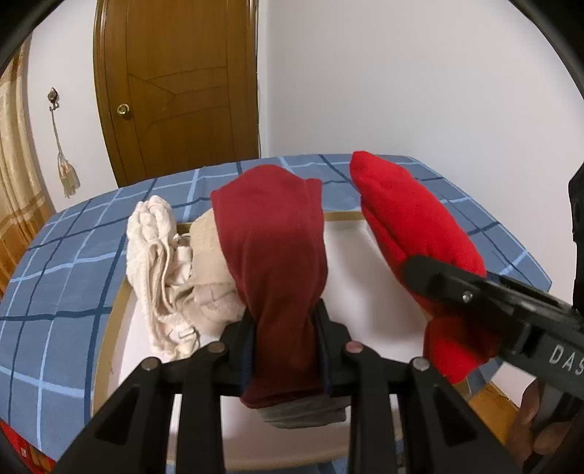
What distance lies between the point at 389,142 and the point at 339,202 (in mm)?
518

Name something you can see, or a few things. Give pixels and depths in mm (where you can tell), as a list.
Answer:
- folded dark red underwear [272,248]: 104 mm
- brown wooden door [183,91]: 864 mm
- blue checked sheet [62,299]
- white drawer [361,277]: 242 mm

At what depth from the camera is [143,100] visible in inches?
30.14

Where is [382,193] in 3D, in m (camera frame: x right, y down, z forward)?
(0.058, -0.034, 0.123)

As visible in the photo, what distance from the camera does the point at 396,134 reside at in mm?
631

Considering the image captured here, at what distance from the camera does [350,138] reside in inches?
32.37

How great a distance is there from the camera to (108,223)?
0.326 metres

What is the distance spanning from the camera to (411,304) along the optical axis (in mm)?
212

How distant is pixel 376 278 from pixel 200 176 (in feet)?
1.357

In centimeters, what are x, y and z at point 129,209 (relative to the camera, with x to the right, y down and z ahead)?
(-31.2, -7.9, 35.9)

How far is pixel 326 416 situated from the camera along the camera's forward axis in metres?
0.091

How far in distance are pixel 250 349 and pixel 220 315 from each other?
8.5 centimetres

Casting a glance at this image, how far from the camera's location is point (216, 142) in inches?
45.84

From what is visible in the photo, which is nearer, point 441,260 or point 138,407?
point 138,407

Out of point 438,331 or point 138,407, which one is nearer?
point 138,407

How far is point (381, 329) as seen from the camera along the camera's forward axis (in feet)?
0.634

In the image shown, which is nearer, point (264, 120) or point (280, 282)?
point (280, 282)

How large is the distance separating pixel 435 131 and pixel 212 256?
0.704 m
